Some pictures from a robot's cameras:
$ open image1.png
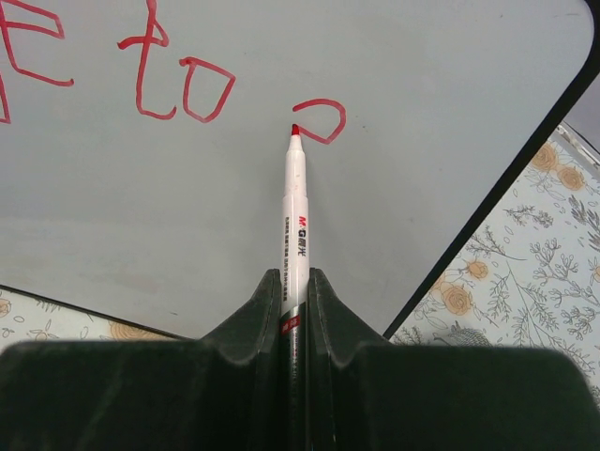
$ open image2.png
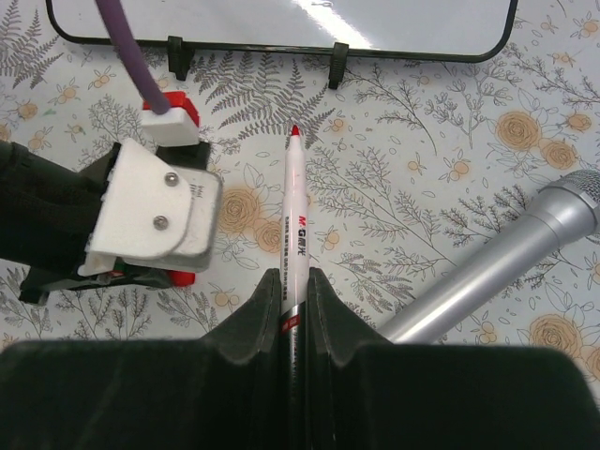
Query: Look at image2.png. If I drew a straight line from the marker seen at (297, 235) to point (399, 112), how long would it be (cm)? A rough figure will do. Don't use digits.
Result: twenty-six centimetres
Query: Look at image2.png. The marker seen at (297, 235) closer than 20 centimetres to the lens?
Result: yes
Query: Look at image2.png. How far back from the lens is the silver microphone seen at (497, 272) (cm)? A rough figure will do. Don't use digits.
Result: twenty-seven centimetres
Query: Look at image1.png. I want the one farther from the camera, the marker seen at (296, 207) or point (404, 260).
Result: point (404, 260)
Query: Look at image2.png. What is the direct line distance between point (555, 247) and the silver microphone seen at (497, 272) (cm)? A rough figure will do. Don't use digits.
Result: five centimetres
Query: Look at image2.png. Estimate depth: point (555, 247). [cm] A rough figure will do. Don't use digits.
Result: twenty-seven centimetres
